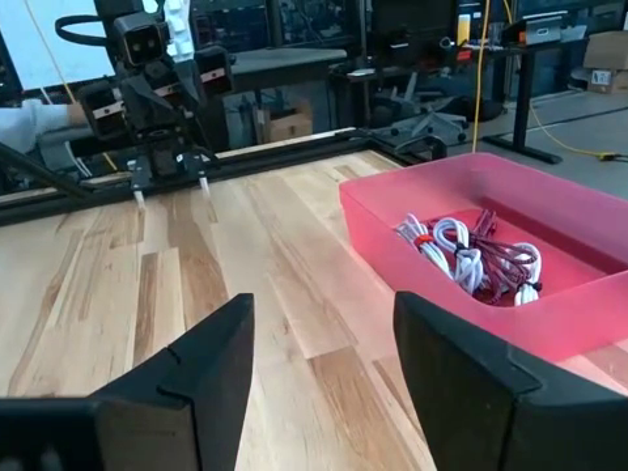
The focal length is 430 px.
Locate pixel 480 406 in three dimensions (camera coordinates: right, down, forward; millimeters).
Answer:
(26, 27, 69)

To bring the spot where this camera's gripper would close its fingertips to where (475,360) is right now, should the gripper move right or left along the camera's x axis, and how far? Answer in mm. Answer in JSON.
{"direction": "right", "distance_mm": 23}

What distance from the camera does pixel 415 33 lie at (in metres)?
2.319

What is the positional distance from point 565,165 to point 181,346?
344.7 centimetres

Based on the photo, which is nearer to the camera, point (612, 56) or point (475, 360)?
point (475, 360)

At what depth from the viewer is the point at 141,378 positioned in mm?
62

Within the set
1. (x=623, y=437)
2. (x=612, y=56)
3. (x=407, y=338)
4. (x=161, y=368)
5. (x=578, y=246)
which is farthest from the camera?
(x=612, y=56)

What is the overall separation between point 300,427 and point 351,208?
0.230 metres

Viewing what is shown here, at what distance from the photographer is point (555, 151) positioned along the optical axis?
3281mm

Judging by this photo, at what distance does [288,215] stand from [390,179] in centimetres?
15.2

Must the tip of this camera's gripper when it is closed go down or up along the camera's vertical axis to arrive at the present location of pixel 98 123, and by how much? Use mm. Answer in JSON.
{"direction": "up", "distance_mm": 151}

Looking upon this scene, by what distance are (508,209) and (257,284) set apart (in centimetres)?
29.3

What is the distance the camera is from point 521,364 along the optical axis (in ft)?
0.227

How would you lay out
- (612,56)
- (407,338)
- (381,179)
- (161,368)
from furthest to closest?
(612,56) > (381,179) > (407,338) > (161,368)

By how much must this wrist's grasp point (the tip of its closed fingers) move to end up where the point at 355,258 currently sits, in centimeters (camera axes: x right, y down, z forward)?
(3.9, 0.5, 34.2)

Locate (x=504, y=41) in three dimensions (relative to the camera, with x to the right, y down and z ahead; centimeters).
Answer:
(117.0, -120.0, 269.1)

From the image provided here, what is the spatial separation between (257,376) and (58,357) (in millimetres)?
180

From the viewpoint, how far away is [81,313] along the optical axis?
406 millimetres

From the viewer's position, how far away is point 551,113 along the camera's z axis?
165.29 inches

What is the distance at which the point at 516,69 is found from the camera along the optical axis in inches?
158.29

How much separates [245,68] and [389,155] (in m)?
0.567

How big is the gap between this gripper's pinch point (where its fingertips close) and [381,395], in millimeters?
206

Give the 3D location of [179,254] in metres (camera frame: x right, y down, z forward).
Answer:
(-0.160, 0.023, 0.497)

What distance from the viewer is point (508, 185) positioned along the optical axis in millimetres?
486

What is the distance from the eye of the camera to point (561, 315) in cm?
27.5

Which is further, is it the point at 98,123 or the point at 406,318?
the point at 98,123

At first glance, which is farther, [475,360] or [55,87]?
[55,87]
